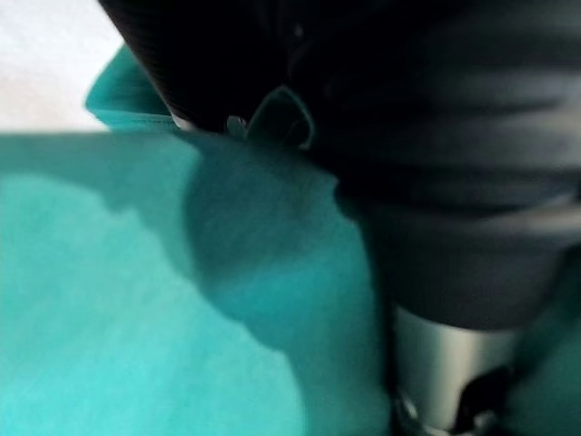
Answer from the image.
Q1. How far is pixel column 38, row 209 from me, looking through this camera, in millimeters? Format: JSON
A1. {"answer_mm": 60}

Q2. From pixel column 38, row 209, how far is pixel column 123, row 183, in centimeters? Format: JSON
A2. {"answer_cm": 1.7}

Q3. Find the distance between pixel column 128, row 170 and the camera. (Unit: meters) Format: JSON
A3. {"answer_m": 0.069}

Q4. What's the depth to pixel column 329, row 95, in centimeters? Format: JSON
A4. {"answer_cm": 6.4}

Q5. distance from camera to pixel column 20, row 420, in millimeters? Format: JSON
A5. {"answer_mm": 49}

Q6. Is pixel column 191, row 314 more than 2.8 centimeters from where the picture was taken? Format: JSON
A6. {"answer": true}

